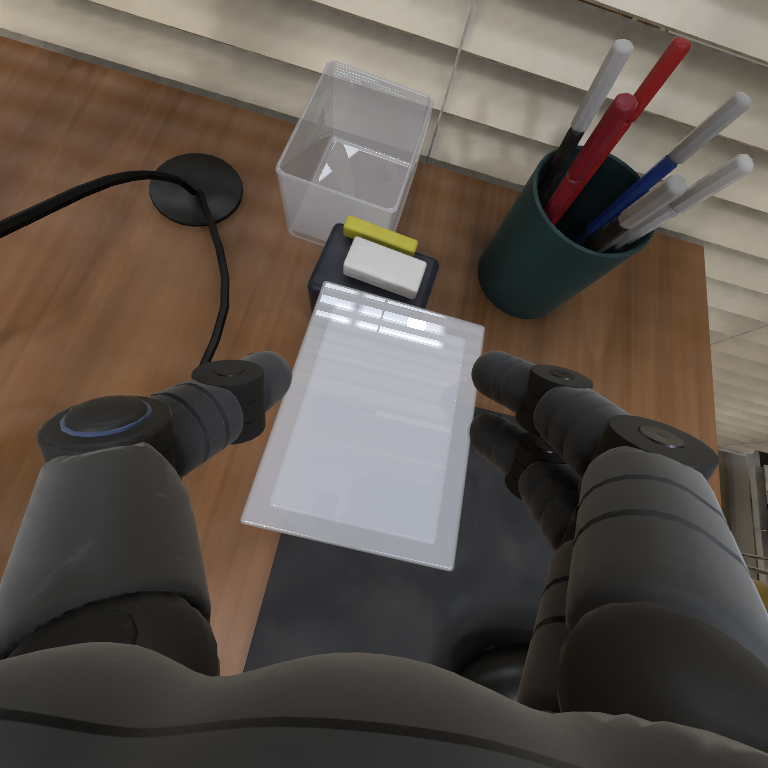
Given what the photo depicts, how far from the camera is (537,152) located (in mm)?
323

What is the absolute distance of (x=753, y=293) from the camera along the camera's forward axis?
43.4 cm

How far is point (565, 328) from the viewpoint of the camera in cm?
29.4

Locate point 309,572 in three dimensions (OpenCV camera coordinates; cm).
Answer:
(-4.8, 12.1, 21.6)

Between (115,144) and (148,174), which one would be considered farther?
(115,144)

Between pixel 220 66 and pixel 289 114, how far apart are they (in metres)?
0.068

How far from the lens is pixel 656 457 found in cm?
7.3

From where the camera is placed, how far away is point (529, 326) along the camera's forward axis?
28.9 cm

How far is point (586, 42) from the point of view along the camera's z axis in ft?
0.788

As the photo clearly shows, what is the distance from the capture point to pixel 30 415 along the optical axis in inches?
8.64

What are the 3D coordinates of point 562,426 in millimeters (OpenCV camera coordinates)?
(55, 13, 103)

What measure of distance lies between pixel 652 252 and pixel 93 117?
51.8 centimetres

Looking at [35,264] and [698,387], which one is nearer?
[35,264]

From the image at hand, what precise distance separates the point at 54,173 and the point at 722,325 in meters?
0.783

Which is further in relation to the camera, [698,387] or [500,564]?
[698,387]

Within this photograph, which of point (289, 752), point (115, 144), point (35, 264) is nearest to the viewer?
point (289, 752)

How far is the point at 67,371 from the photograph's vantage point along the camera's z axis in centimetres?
22.9

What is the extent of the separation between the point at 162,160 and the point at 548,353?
1.187 ft

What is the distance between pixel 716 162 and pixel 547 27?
0.194 metres

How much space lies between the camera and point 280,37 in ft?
0.881

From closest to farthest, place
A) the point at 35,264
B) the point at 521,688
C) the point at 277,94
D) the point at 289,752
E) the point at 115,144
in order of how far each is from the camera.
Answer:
the point at 289,752
the point at 521,688
the point at 35,264
the point at 115,144
the point at 277,94

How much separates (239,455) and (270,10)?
342mm

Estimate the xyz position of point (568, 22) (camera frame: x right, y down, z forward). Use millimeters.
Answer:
(130, -254, 236)
